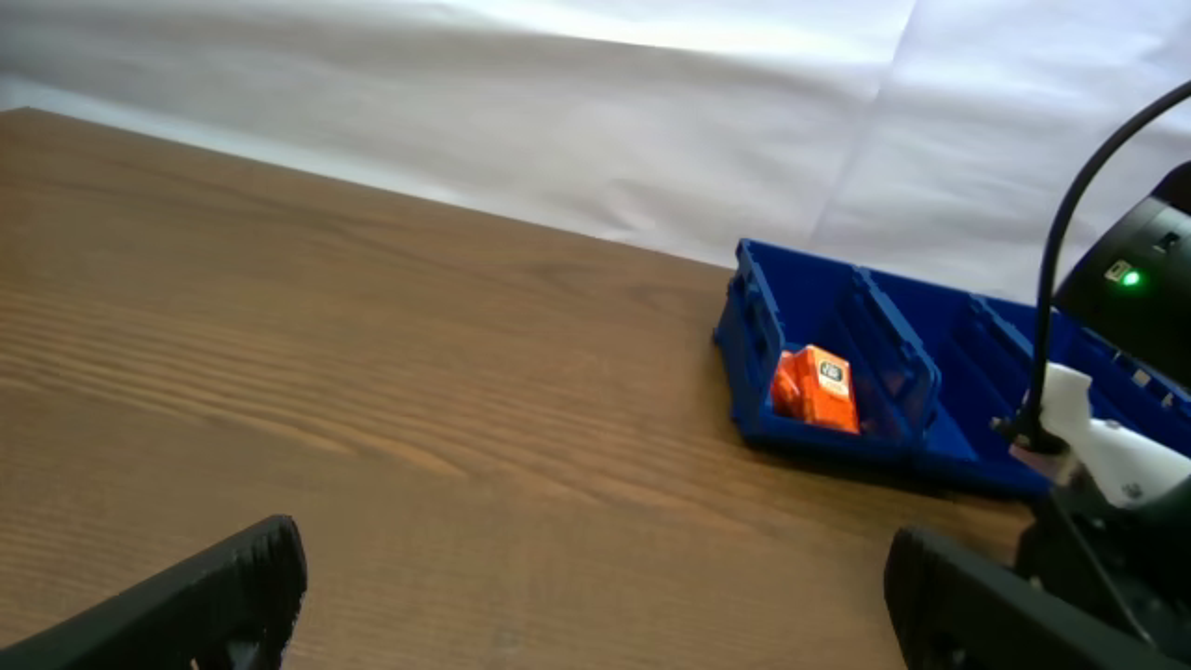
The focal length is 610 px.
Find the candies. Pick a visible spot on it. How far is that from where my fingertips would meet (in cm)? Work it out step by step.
Where the fingertips would meet: pixel (584, 560), depth ≈ 9.6 cm
Candies: pixel (817, 389), depth ≈ 38.3 cm
Forward = object depth - fingertip depth = 38.3 - 9.6 = 28.7 cm
Right of the fingertips ≈ 15.0 cm
Down from the fingertips ≈ -0.2 cm
Distance = √(forward² + right² + down²) = √(28.7² + 15.0² + (-0.2)²) = 32.4 cm
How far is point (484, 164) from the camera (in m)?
0.585
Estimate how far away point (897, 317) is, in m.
0.401
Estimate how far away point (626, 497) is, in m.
0.334
